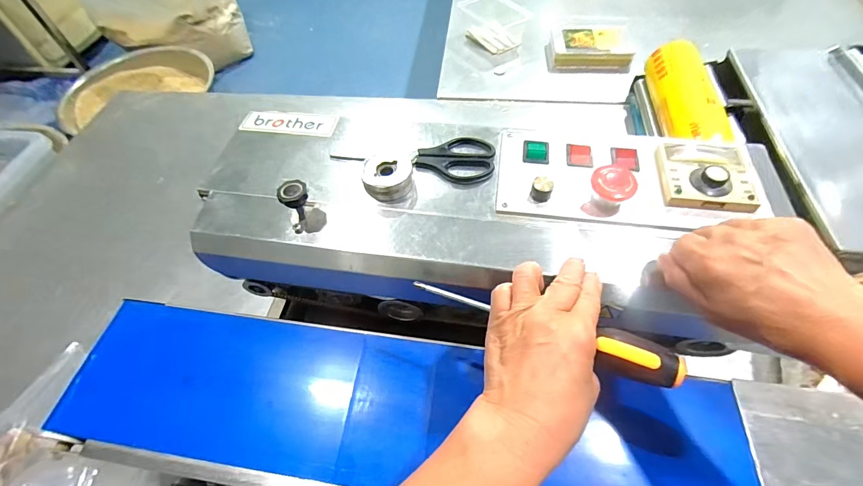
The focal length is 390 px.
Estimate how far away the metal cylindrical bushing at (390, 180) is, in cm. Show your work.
Endpoints: (361, 177), (412, 178)
True size ≈ 4.9 cm
Apparent size = sqrt((412 - 361)^2 + (178 - 177)^2) = 51 px
Distance = focal length * true size / apparent size = 390 * 4.9 / 51 = 37.5 cm
